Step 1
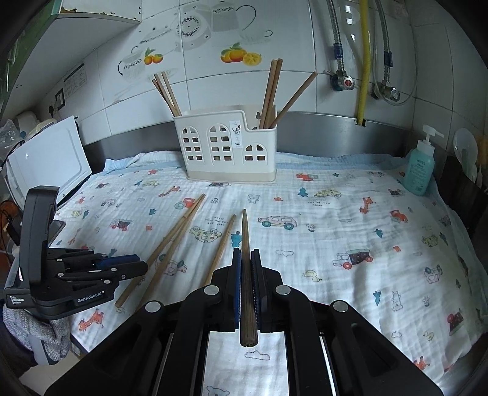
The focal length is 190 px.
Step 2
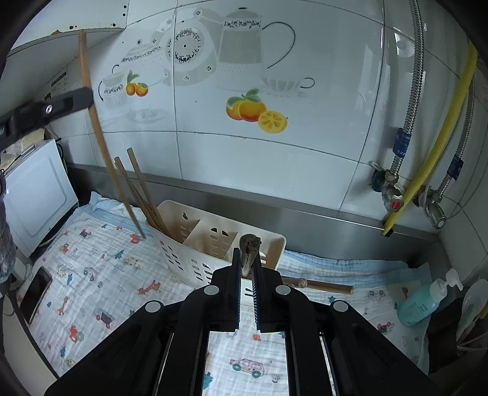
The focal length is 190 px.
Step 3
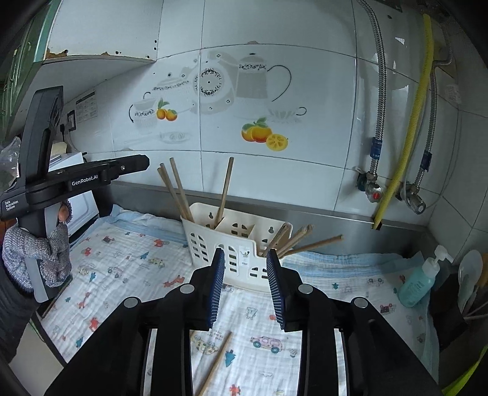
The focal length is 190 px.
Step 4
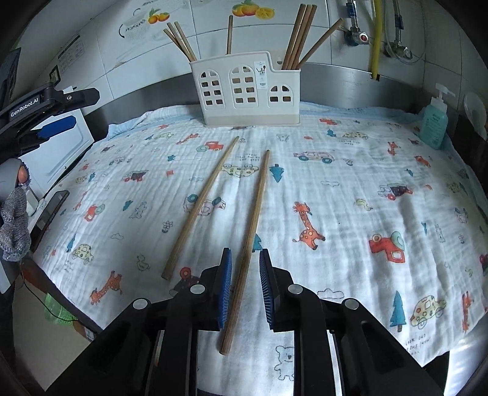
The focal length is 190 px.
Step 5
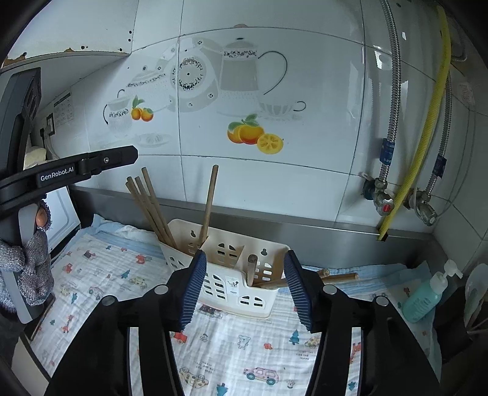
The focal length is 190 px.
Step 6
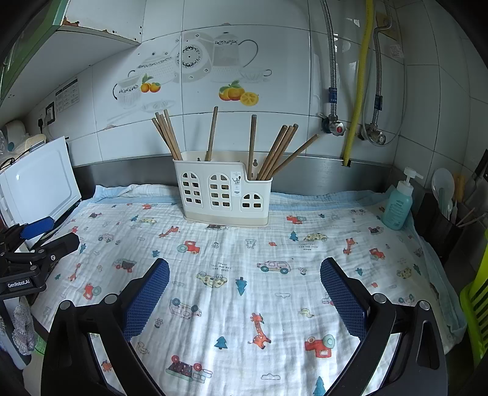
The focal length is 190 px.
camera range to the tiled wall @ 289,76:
37 centimetres
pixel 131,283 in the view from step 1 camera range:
20 centimetres
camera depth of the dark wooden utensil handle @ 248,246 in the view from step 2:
13 centimetres
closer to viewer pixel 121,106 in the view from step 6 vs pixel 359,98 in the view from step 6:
Pixel 359,98 in the view from step 6
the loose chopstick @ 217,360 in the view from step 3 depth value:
23 centimetres
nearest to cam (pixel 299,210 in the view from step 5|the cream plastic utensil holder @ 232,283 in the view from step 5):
The cream plastic utensil holder @ 232,283 in the view from step 5
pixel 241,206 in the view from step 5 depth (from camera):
39 centimetres
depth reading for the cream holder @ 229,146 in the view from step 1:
32 centimetres
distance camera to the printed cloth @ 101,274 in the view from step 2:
30 centimetres
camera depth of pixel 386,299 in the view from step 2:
29 centimetres
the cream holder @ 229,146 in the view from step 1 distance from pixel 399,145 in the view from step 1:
49 centimetres
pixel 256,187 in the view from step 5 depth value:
36 centimetres
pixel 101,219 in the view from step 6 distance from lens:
41 centimetres
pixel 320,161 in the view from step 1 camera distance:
43 centimetres
